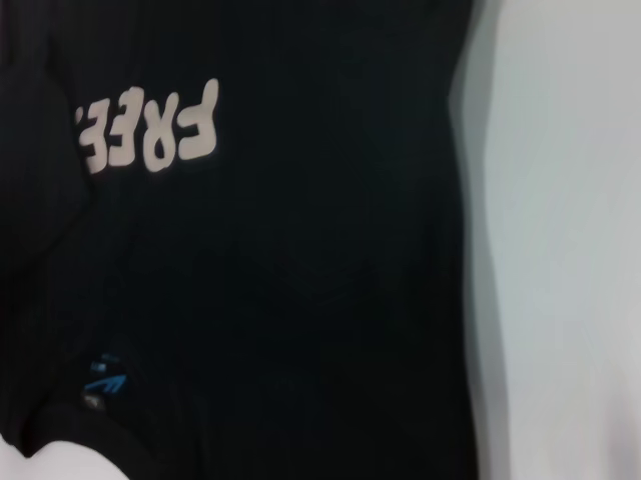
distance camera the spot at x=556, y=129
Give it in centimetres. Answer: Approximately 22.9 cm
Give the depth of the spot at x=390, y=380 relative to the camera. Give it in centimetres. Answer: Approximately 25.7 cm
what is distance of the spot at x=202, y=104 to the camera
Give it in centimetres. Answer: Approximately 36.5 cm
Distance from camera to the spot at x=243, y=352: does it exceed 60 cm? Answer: No
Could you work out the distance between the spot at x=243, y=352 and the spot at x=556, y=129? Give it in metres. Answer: Approximately 0.183 m
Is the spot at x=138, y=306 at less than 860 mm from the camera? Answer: Yes
